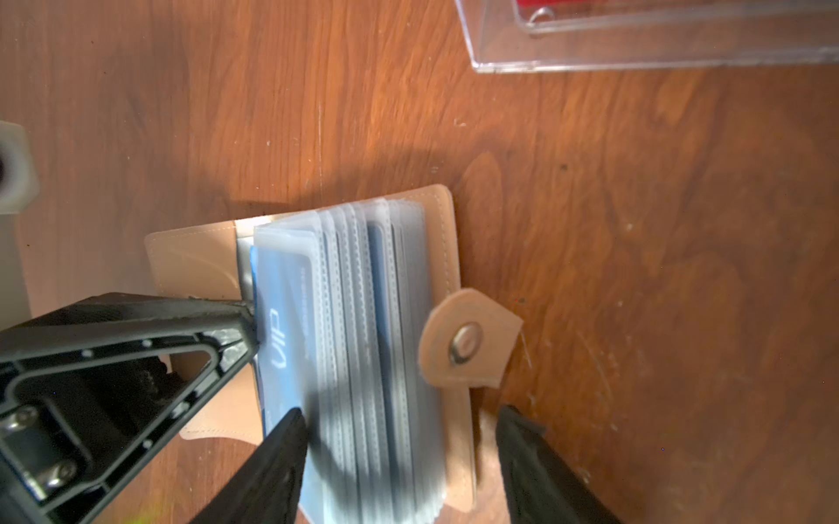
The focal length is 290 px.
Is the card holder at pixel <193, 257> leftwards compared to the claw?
yes
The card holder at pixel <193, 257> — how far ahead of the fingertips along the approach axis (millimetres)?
80 mm in the pointing direction.
